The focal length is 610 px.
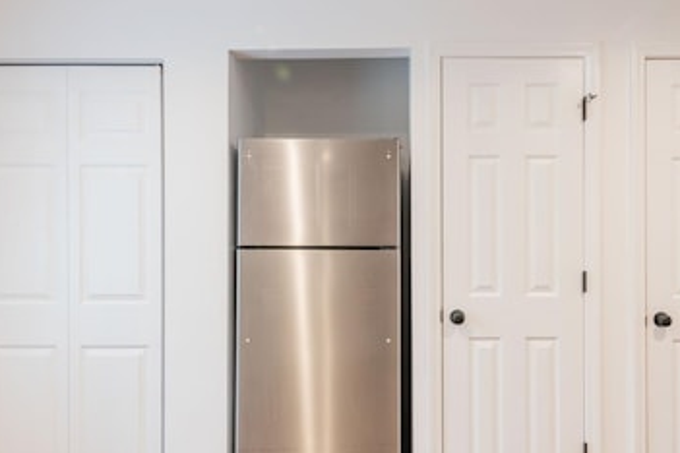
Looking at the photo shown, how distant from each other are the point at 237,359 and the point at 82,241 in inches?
33.8

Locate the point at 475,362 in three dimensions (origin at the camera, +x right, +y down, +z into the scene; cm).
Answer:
(61, 61, 267)

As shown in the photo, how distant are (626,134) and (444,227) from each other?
902 mm

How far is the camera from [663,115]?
266cm

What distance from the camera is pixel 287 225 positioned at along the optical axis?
8.81ft

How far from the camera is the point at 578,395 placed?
8.63 ft

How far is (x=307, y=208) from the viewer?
2684mm

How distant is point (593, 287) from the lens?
2630 millimetres

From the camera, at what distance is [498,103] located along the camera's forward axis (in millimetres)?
2699

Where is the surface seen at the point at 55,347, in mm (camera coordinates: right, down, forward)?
(-1255, 539, 2713)

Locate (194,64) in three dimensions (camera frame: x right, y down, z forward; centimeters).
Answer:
(-64, -71, 275)

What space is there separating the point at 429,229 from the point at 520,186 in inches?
17.4

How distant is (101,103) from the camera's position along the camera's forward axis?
2.75 m

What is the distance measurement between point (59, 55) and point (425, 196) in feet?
5.65

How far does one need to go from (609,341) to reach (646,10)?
4.81 ft

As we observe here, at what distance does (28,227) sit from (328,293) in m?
1.36

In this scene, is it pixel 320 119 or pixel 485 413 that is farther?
pixel 320 119

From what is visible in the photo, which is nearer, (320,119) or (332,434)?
(332,434)

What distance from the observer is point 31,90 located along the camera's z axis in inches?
109

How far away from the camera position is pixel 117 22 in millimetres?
2751
